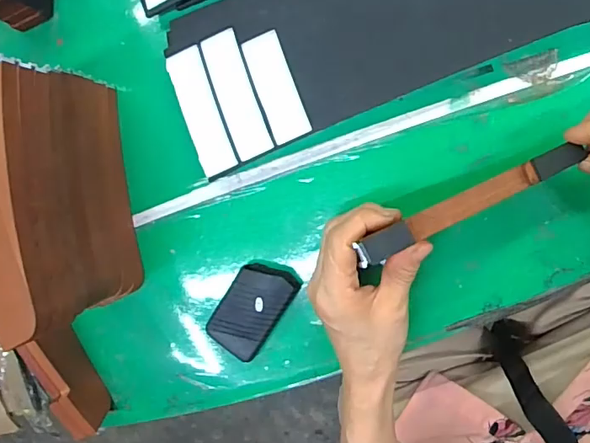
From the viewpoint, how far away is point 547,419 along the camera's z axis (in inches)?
14.13

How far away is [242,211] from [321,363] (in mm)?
124

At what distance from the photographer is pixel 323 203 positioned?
1.191ft

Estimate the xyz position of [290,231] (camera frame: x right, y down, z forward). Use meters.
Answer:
(-0.004, 0.007, 0.371)

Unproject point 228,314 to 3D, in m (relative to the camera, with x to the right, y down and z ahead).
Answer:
(-0.051, 0.066, 0.371)

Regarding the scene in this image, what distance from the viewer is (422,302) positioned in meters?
0.35

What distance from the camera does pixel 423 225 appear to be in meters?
0.29

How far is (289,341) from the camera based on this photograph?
38.2 centimetres

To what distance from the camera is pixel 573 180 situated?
1.055 feet

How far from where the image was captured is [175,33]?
1.182 ft

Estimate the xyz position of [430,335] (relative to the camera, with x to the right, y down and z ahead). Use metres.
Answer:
(0.092, 0.083, 0.357)

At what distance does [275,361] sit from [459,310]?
14.2cm

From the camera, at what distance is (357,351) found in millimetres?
310

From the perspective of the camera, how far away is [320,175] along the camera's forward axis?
14.16 inches
